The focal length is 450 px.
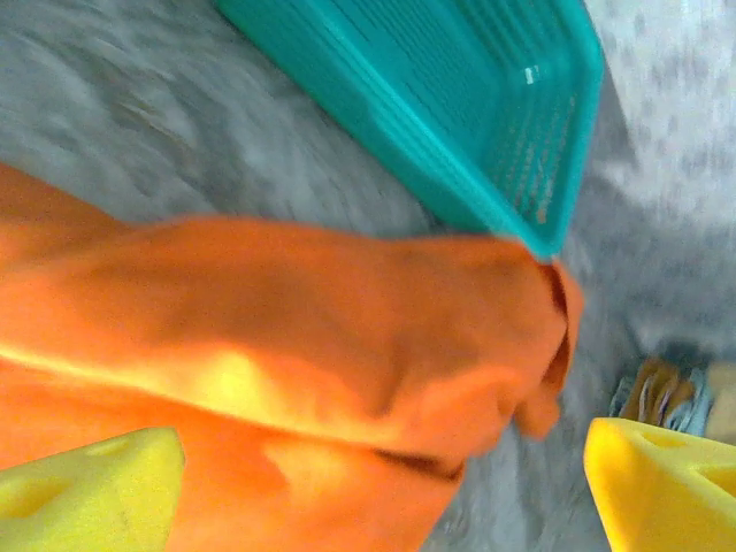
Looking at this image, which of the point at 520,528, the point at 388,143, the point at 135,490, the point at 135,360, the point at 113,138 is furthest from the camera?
the point at 520,528

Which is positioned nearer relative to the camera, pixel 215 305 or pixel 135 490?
pixel 135 490

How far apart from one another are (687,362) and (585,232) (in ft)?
0.94

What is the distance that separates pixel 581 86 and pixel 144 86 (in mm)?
400

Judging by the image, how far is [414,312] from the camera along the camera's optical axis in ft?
1.08

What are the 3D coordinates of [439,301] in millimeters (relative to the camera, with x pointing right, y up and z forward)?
(51, -19, 346)

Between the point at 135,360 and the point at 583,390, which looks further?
the point at 583,390

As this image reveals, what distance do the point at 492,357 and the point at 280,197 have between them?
7.80 inches

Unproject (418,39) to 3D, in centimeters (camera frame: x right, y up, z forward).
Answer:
(4.3, 23.0, 43.5)

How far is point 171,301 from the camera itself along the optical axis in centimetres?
22.4

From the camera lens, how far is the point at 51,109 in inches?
9.52

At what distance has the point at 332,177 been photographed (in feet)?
1.19

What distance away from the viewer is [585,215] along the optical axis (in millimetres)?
627

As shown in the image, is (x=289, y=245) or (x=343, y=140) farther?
(x=343, y=140)

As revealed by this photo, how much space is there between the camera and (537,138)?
0.45m

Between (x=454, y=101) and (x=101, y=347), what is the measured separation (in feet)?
1.30

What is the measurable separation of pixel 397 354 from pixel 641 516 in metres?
0.23

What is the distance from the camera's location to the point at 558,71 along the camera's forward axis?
1.533ft

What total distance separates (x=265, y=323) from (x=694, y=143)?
19.74 inches

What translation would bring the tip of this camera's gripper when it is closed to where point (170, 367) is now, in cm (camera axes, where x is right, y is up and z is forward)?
(-9.8, -0.8, 12.2)

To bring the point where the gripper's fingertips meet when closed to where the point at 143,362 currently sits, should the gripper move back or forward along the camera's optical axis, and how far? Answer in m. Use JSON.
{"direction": "forward", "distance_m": 0.116}

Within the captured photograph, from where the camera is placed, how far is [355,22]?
1.267 ft

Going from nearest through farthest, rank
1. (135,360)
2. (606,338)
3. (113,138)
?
(135,360) → (113,138) → (606,338)

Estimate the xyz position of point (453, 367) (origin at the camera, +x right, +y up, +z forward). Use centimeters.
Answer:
(5.6, -6.3, 31.6)

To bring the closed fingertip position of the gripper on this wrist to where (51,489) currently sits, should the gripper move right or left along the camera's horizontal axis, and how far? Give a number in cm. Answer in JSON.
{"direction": "left", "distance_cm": 5.2}

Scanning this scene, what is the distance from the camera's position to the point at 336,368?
26.4cm

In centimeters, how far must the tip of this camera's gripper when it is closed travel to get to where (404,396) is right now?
19.8
